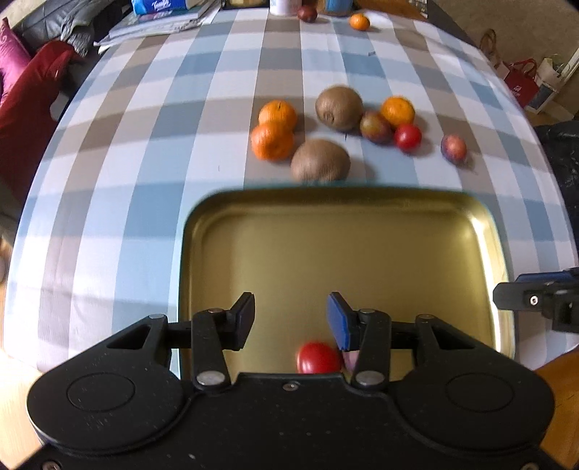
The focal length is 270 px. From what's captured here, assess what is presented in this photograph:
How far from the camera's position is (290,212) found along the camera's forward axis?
10.13 inches

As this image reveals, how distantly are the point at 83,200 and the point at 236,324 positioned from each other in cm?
29.5

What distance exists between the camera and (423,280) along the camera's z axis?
24.3 cm

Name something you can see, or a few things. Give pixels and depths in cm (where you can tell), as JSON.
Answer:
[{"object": "red tomato", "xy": [317, 358], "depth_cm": 19.4}, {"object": "tissue pack", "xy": [159, 5]}, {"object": "dark fruit", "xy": [307, 14], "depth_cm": 38.0}, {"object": "plum", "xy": [349, 358]}, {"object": "gold tray", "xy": [362, 231], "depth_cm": 25.6}]

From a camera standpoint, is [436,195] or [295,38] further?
[295,38]

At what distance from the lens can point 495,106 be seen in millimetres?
354

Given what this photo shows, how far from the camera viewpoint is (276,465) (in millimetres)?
35

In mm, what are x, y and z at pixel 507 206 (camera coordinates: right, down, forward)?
(295, -39, 280)

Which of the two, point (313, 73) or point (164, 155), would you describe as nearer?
point (164, 155)

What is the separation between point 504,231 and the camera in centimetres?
26.7

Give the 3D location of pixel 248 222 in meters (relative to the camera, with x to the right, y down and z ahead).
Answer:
(-0.041, -0.013, 0.253)

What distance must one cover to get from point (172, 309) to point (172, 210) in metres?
0.10

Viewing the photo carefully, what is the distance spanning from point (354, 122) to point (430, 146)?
11.3 cm

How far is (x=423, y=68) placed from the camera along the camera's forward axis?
0.37 meters

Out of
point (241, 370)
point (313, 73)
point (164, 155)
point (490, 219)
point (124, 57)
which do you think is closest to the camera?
point (241, 370)

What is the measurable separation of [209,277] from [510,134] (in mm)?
515

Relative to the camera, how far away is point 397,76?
35.0cm

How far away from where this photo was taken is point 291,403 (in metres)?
0.05
